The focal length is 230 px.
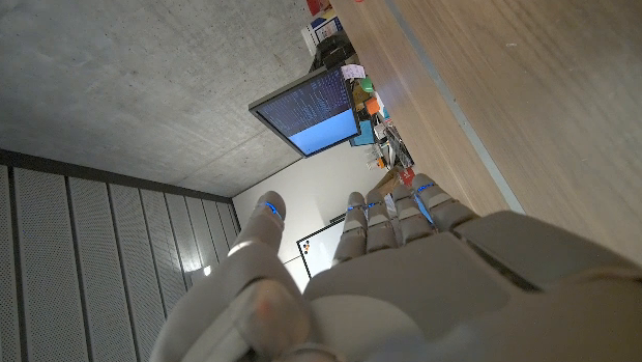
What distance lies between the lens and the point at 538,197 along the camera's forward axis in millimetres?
195

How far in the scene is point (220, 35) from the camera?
107.8 cm

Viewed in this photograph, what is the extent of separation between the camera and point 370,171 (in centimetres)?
224.3

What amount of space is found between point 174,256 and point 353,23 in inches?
71.30

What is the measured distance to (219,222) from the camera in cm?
227.4

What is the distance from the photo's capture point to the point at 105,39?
0.914 metres

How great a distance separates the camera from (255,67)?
130.3cm

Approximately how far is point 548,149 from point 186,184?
89.98 inches

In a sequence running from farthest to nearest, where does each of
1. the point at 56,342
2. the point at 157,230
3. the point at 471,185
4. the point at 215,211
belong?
the point at 215,211, the point at 157,230, the point at 56,342, the point at 471,185

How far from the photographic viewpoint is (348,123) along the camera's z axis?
121.9 cm

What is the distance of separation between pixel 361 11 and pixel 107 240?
5.529ft

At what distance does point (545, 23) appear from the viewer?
0.137 metres

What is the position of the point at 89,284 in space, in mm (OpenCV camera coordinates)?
(-1178, 486, 1137)

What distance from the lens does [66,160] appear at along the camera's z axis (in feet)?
4.270

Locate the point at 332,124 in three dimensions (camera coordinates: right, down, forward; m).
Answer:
(0.059, -0.256, 1.173)

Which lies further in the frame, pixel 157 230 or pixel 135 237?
pixel 157 230

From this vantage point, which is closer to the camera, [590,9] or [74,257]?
[590,9]

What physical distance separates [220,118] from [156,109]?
345 millimetres

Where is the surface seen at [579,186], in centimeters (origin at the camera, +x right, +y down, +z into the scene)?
(17.4, 0.4, 15.5)

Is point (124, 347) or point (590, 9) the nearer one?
point (590, 9)

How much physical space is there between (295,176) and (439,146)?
2176 millimetres

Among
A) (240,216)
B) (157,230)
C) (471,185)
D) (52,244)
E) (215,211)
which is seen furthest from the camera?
(240,216)

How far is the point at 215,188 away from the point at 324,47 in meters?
1.856
